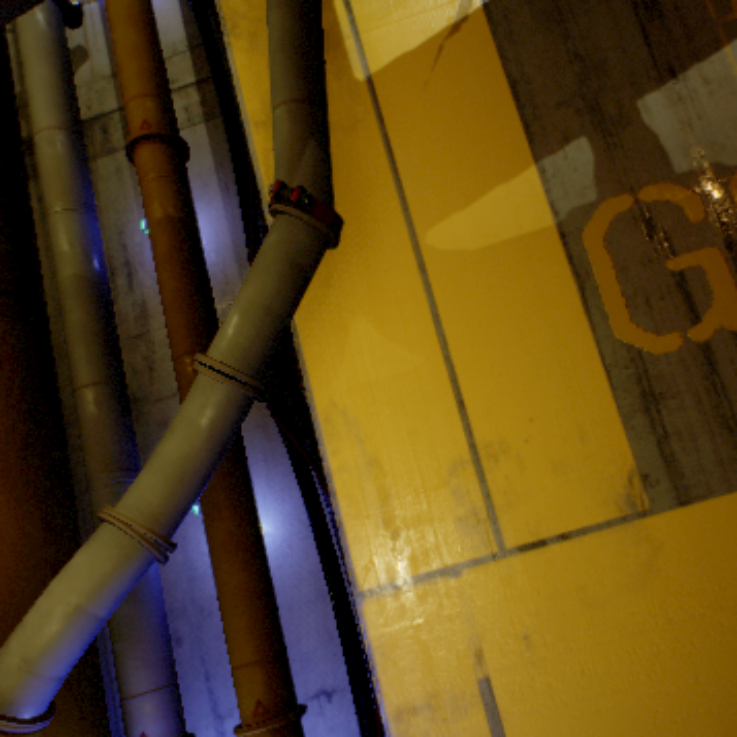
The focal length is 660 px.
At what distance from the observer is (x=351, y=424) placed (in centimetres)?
306

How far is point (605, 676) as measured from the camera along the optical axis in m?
2.48

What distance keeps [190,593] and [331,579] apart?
80 cm

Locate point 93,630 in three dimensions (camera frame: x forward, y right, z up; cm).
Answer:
(263, -102, -101)

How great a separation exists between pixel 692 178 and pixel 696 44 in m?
0.70

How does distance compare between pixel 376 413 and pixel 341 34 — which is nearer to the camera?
pixel 376 413

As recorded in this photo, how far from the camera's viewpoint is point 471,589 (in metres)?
2.72

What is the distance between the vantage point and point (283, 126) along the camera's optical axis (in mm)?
3065

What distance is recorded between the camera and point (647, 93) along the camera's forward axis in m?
3.08

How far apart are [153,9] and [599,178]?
3.16 m

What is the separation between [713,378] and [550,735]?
1641mm

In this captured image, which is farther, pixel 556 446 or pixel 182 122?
pixel 182 122

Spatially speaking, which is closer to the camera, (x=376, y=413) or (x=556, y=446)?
(x=556, y=446)

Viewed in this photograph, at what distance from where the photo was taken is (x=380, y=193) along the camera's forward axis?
3.33m

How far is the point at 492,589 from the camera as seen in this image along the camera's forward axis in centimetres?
270

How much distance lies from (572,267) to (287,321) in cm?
130

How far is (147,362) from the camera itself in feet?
13.0

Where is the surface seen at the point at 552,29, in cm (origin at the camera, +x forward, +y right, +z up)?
(331, 93, 166)

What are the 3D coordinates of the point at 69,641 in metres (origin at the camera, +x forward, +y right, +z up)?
(2.57, -1.08, -1.02)

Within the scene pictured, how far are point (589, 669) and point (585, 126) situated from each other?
246 cm

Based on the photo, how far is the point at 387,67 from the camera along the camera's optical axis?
351 centimetres

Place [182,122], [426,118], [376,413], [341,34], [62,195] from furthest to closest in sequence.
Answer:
[182,122], [62,195], [341,34], [426,118], [376,413]

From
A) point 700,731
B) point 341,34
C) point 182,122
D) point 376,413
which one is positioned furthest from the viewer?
point 182,122
